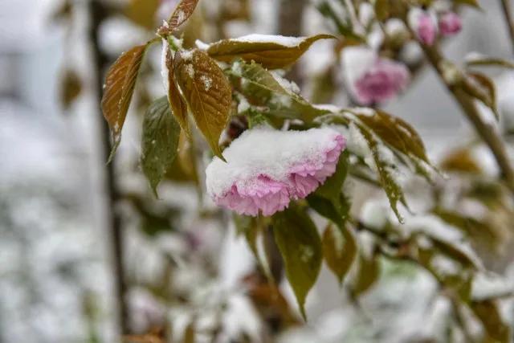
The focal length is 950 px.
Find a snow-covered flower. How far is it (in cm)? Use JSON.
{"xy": [273, 169], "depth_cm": 34.0}
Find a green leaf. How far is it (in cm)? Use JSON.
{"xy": [264, 49], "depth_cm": 34.7}
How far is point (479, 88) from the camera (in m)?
0.47
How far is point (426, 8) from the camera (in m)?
0.46
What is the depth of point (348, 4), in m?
0.45
